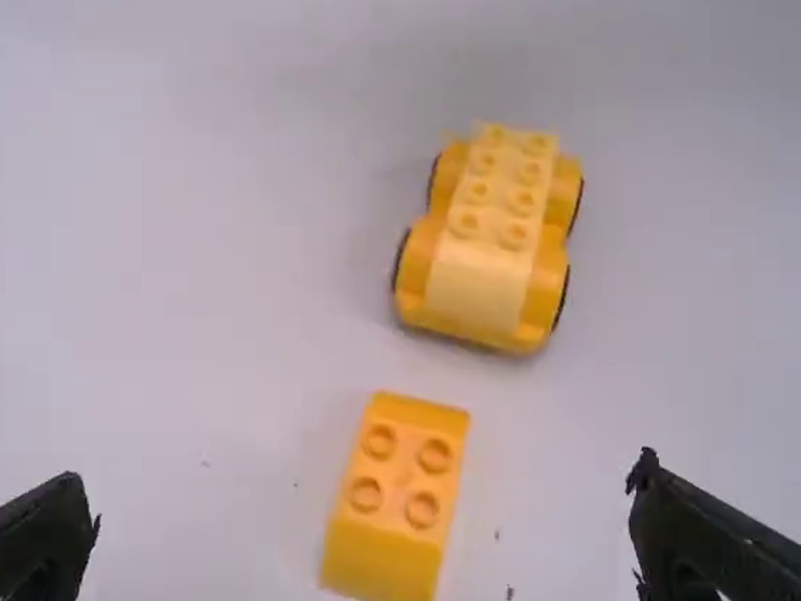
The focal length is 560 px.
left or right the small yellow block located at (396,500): right
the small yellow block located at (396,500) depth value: 6 in
